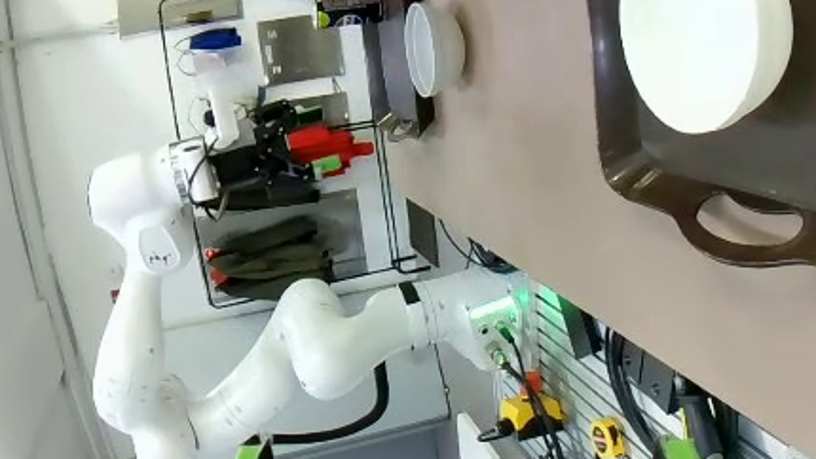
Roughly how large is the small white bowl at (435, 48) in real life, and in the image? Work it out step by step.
Real span ≈ 10.3 cm
Edge pixels: (434, 6), (434, 95)
Span in pixels = 95 − 6 = 89 px
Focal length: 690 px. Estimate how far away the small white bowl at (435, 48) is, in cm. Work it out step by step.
Distance from the camera = focal length × real span ÷ span in pixels = 690 × 10.3 ÷ 89 = 79.9 cm
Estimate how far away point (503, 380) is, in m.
1.19
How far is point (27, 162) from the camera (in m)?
3.52
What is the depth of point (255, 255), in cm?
441.8
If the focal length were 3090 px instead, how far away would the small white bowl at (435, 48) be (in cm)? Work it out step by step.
Distance from the camera = focal length × real span ÷ span in pixels = 3090 × 10.3 ÷ 89 = 357.6 cm
